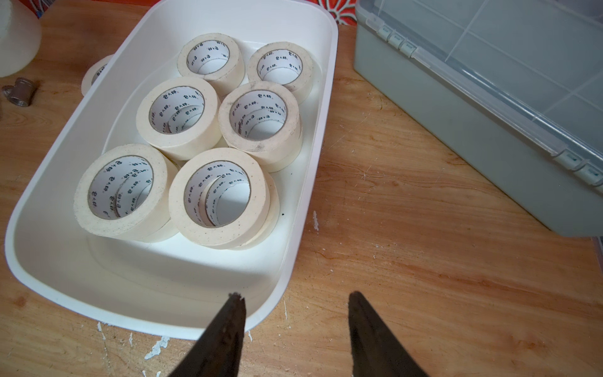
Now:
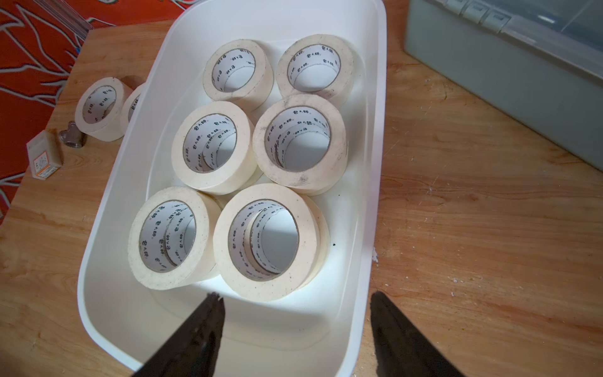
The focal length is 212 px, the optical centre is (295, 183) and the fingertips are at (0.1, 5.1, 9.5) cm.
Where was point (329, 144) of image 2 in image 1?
[285, 122]
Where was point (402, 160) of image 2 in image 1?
[345, 151]
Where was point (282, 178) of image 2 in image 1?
[241, 145]
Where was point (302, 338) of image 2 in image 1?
[244, 293]
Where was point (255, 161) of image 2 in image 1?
[219, 129]
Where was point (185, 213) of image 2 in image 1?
[141, 176]
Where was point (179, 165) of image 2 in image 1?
[144, 125]
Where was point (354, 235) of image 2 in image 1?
[298, 201]
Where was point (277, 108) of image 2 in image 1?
[244, 89]
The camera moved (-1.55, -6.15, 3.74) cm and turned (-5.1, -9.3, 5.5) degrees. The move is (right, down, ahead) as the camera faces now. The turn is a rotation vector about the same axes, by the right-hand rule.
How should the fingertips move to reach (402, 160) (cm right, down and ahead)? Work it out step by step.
Match in image 1: (345, 151)
Lens distortion: small
Corrected for the turn = (345, 151) rotated by (5.1, 9.3, -5.5) degrees = (380, 122)
Disparity in y = 122 − 160 = -38 px
Pixels from centre = 122 − 183 = -61 px
Depth = (focal length × move down − pixels from centre × move ahead) ÷ disparity = (212 × (-6.15) − (-61) × 3.74) ÷ (-38) = (-1303.8 − (-228.14)) ÷ (-38) = -1075.66 ÷ (-38) = 28.3 cm
Right of the camera = (x − centre x) × depth ÷ focal length = (402 − 295) × 28.3 ÷ 212 = 14.3 cm
Down from the camera = (y − centre y) × depth ÷ focal length = (160 − 183) × 28.3 ÷ 212 = -3.1 cm
Offset = (right, down, depth) − fingertips = (14.3, -3.1, 28.3) − (0.1, 5.1, 9.5) = (14.2, -8.2, 18.8) cm
Between the fingers? no
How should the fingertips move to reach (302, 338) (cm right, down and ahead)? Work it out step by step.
Match in image 1: (244, 293)
Lens distortion: small
Corrected for the turn = (244, 293) rotated by (5.1, 9.3, -5.5) degrees = (290, 271)
Disparity in y = 271 − 338 = -67 px
Pixels from centre = 271 − 183 = 88 px
Depth = (focal length × move down − pixels from centre × move ahead) ÷ disparity = (212 × (-6.15) − 88 × 3.74) ÷ (-67) = (-1303.8 − 329.12) ÷ (-67) = -1632.92 ÷ (-67) = 24.4 cm
Right of the camera ≈ 0.9 cm
Down from the camera ≈ 16.7 cm
Offset = (right, down, depth) − fingertips = (0.9, 16.7, 24.4) − (0.1, 5.1, 9.5) = (0.8, 11.6, 14.9) cm
Between the fingers? no
